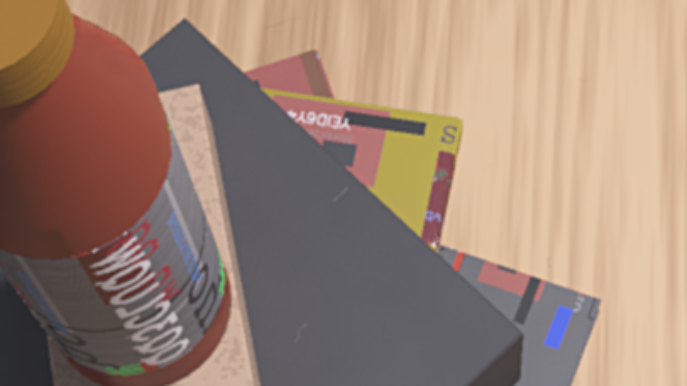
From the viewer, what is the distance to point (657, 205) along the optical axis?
0.56 metres

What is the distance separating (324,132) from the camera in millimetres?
541

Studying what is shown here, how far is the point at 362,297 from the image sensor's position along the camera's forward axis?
47.0 cm

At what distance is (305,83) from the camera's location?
1.880 feet

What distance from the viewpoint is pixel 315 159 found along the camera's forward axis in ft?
1.60

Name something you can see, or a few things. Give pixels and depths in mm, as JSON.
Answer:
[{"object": "bottle", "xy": [65, 165], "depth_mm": 326}]
